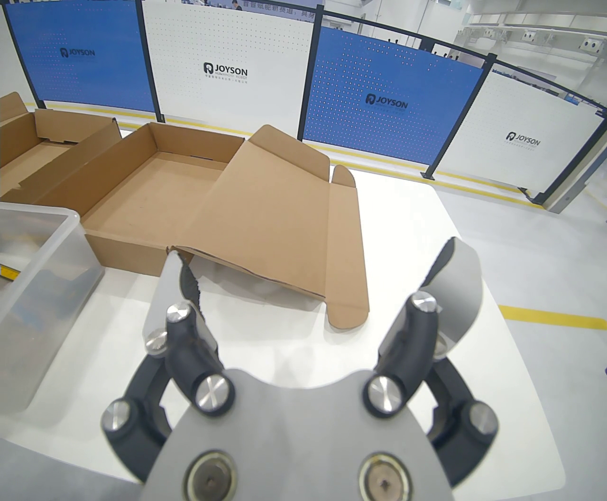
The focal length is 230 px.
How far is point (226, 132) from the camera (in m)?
2.371
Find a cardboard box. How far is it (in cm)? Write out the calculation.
Pixel: (268, 214)
Endpoints: (80, 167), (361, 242)
Apparent span = √((361 - 80)² + (242 - 167)²) = 291 px
True span ≈ 48.4 cm
Distance from the camera = focal length × true span / apparent span = 230 × 48.4 / 291 = 38.3 cm
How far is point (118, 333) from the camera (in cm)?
24.9
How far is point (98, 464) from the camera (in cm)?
17.3
